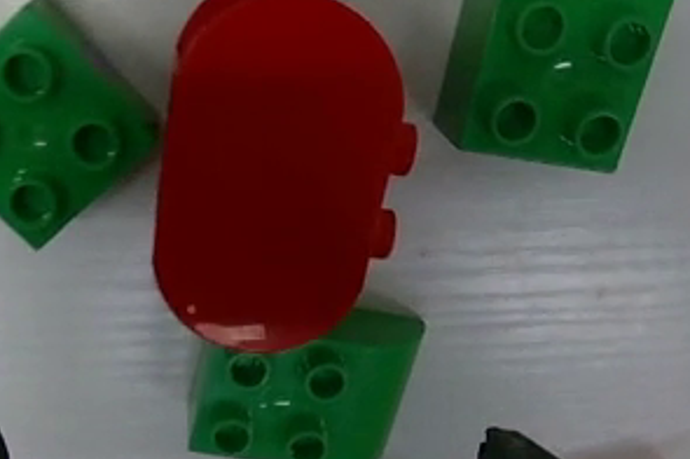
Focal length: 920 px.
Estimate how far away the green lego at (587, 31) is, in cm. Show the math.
Actual size ≈ 3.5 cm
Edge pixels: (463, 1), (656, 49)
Size in pixels = √((656 − 463)² + (49 − 1)²) = 199 px
Depth = focal length × actual size ÷ size in pixels = 920 × 3.5 ÷ 199 = 16.2 cm
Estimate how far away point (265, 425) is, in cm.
19.2
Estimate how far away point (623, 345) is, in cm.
21.1
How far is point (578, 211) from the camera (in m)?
0.195
